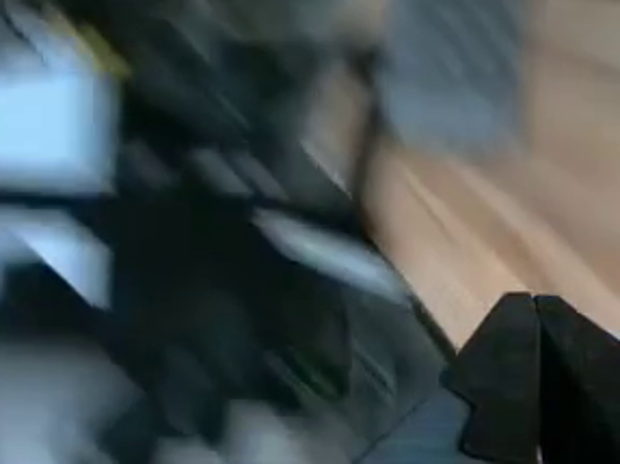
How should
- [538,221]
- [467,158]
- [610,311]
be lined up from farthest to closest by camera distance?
[467,158] → [538,221] → [610,311]

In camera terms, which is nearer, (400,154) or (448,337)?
(448,337)

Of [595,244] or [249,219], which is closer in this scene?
[595,244]

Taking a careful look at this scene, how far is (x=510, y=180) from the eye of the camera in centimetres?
54.0

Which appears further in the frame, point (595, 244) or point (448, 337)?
point (448, 337)

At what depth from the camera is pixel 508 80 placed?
53.0 cm

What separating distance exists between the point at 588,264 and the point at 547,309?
38.6 centimetres

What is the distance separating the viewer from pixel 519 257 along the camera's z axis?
1.723ft

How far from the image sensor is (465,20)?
1.820 ft

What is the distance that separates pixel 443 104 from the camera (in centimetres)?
58.8

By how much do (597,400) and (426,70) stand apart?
568mm

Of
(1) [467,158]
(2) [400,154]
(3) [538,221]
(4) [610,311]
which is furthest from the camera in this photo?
(2) [400,154]

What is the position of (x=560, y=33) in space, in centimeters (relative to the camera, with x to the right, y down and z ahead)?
(18.4, -14.8, 48.9)

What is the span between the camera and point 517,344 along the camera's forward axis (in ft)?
0.27

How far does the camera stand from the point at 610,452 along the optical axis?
0.200 ft

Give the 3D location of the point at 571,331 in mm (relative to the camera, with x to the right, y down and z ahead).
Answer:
(33, 13, 86)

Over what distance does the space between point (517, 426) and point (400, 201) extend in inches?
26.37

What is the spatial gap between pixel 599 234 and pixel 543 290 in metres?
0.07

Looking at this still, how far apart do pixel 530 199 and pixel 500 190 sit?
45mm

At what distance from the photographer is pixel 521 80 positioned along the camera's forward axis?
0.53 meters

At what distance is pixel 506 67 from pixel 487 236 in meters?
0.14

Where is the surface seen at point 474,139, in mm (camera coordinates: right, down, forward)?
(133, -75, 555)

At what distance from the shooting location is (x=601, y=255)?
0.44 m
